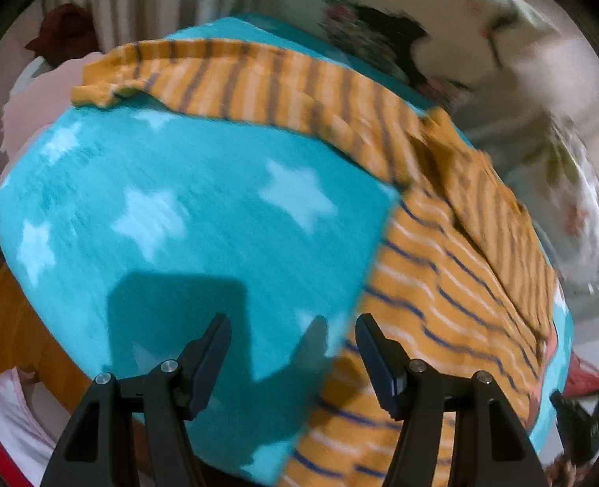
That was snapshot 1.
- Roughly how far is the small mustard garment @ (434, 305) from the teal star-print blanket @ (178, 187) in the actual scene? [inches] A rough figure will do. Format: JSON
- {"result_in": 9}
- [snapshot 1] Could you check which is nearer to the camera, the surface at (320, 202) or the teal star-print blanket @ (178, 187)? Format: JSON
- {"result": "teal star-print blanket @ (178, 187)"}
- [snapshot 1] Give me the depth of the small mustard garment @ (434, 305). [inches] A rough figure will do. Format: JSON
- {"result_in": 7}
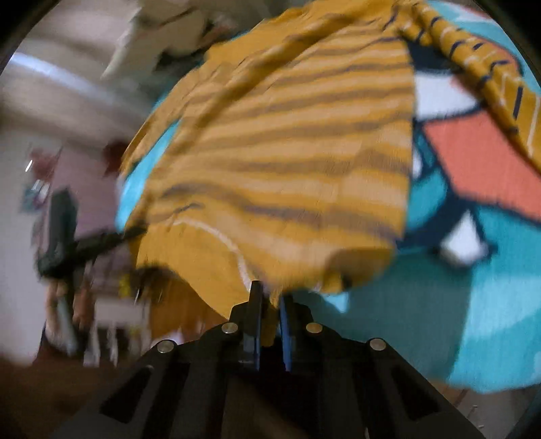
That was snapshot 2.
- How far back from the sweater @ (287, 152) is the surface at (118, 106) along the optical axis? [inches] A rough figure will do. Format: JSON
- {"result_in": 15}
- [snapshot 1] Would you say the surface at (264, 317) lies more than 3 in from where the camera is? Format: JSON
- {"result": true}
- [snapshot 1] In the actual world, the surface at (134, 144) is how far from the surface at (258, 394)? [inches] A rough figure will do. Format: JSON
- {"result_in": 8}
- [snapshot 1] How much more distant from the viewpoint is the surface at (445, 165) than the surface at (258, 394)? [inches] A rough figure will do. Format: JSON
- {"result_in": 3}
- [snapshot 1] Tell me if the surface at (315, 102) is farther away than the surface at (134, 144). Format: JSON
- {"result": true}
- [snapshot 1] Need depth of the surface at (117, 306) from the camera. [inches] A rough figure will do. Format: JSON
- {"result_in": 5}
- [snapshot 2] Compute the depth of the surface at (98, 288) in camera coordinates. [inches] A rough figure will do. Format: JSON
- {"result_in": 56}
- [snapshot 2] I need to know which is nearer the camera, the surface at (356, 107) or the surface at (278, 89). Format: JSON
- {"result": "surface at (356, 107)"}
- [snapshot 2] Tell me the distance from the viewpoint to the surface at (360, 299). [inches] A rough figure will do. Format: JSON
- {"result_in": 5}
